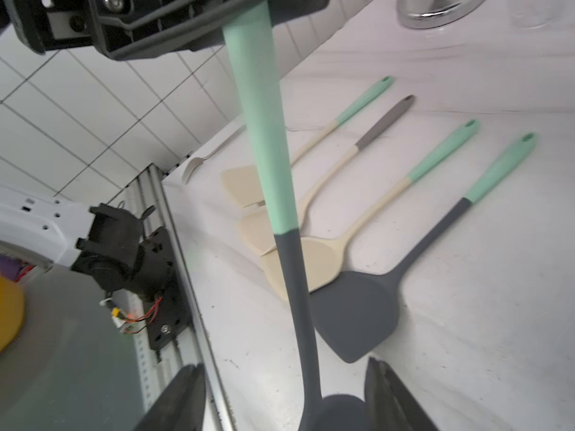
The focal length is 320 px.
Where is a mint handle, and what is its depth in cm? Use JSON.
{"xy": [519, 150], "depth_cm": 35.5}
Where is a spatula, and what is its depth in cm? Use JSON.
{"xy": [324, 252], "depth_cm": 39.4}
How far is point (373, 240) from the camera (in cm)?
38.5
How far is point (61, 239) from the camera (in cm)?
37.2
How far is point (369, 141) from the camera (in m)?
0.46
